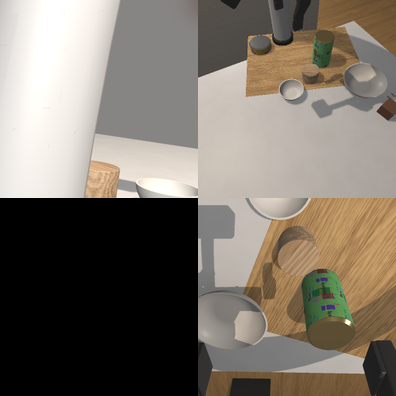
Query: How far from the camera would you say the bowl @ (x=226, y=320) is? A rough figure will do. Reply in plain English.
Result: The distance from the camera to the bowl @ (x=226, y=320) is 46 centimetres.
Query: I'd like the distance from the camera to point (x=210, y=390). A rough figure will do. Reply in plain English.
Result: The camera sees point (x=210, y=390) at a depth of 178 centimetres.
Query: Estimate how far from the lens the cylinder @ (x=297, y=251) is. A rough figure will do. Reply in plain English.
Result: From the lens, the cylinder @ (x=297, y=251) is about 33 centimetres away.
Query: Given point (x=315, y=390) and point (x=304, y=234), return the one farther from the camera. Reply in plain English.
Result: Of point (x=315, y=390) and point (x=304, y=234), the one sitting further away is point (x=315, y=390).
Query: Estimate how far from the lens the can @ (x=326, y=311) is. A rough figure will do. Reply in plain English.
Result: From where the picture was taken, the can @ (x=326, y=311) is about 32 centimetres away.
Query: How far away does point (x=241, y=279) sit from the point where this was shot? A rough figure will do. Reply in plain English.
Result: From where the picture was taken, point (x=241, y=279) is about 41 centimetres away.
